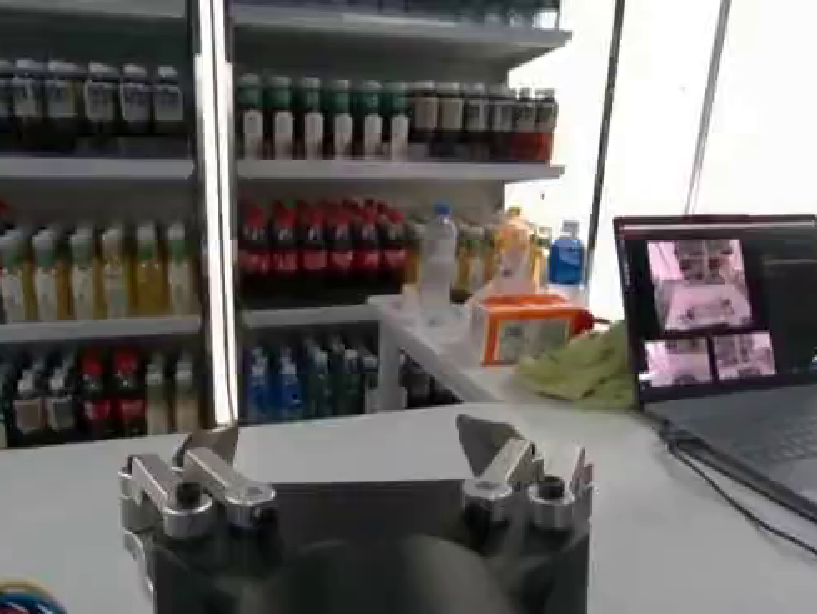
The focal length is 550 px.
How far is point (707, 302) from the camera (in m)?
0.716
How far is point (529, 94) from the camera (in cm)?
143.8
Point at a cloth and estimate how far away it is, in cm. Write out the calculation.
Position in the image: (582, 374)
Opposite edges: (519, 381), (629, 364)
Span in pixels = √((629 − 519)² + (381 − 364)²) = 111 px
Real span ≈ 13.8 cm
Depth = focal length × real span ÷ span in pixels = 550 × 13.8 ÷ 111 = 68.4 cm
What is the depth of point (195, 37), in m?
1.153
